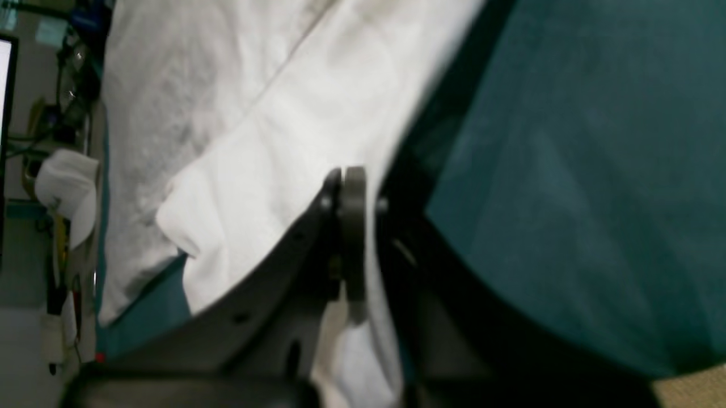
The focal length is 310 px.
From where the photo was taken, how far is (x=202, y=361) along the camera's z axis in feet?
0.156

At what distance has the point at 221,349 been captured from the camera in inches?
1.96

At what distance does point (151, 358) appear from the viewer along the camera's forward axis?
48mm
